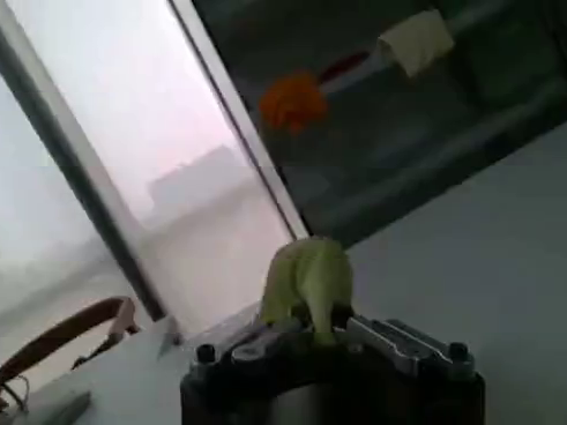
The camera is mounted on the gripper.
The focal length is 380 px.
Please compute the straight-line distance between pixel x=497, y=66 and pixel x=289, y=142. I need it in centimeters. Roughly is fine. About 83 centimeters
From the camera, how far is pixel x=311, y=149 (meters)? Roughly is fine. About 1.51 meters
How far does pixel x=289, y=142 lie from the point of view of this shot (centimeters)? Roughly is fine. About 150 centimeters
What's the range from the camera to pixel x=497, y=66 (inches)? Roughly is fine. About 55 inches
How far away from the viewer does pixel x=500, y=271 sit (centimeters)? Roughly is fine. About 36 centimeters
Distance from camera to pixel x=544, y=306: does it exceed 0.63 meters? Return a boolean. False
